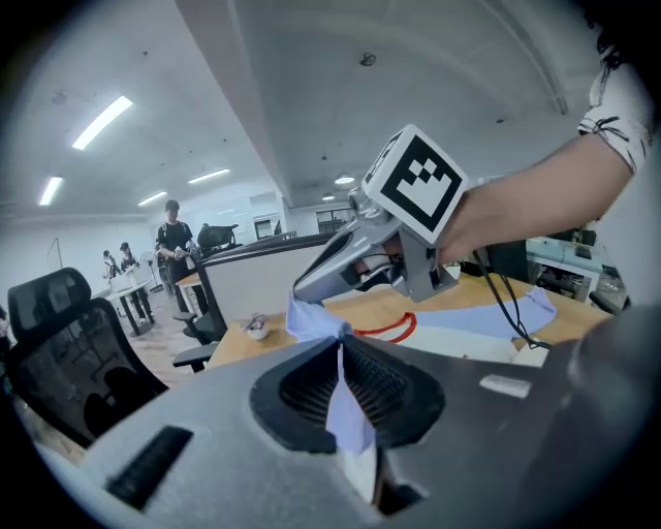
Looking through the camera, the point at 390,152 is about 9 centimetres away.
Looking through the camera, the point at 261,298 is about 55 centimetres away.
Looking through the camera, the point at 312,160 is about 438 centimetres away.
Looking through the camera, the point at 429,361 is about 6 centimetres away.
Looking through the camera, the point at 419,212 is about 10 centimetres away.
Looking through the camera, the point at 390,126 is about 300 centimetres away.
